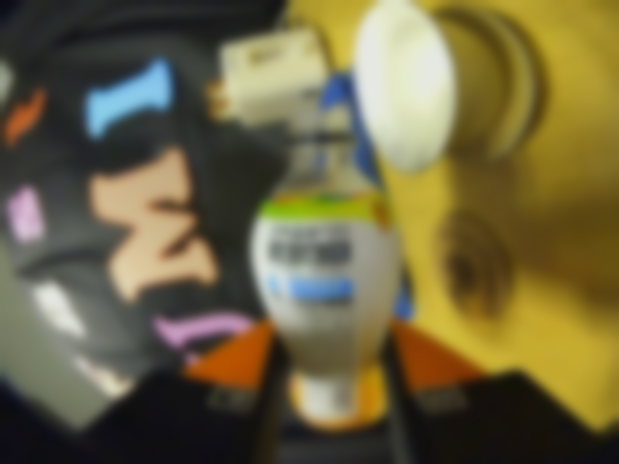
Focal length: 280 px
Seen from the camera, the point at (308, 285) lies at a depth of 8.3 centimeters.
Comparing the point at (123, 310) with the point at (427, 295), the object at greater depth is the point at (123, 310).
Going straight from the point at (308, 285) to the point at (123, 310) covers 81.0 centimeters.
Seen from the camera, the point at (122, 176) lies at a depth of 60.4 centimeters.
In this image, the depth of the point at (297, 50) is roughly 29.6 centimeters.
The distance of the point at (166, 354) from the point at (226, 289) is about 33.4 centimeters.
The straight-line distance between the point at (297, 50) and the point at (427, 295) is 39.4 centimeters.
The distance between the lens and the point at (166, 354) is 65.3 centimeters.
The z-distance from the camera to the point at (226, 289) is 65.3 centimeters.
